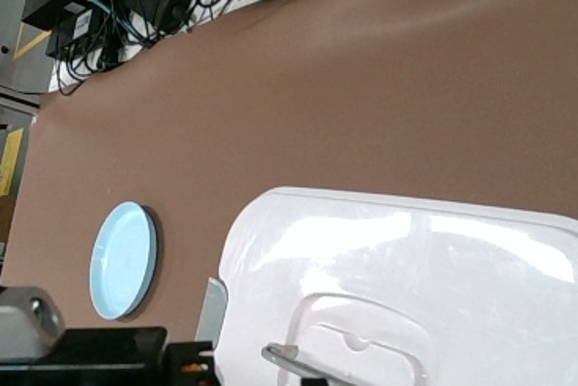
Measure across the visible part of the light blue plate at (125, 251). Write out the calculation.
Physical size ~ 18.2 cm
Edge pixels: (112, 318), (134, 203)
Size in the image = sqrt((134 - 112)**2 + (318 - 203)**2) = 117 px
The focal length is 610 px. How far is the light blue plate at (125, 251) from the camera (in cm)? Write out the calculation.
Distance = focal length * physical size / size in the image = 610 * 18.2 / 117 = 94.9 cm
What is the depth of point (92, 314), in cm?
102.9
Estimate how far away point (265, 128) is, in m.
0.782
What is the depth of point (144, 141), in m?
1.035
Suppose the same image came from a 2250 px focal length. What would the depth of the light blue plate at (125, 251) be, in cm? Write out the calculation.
Distance = focal length * physical size / size in the image = 2250 * 18.2 / 117 = 350.0 cm
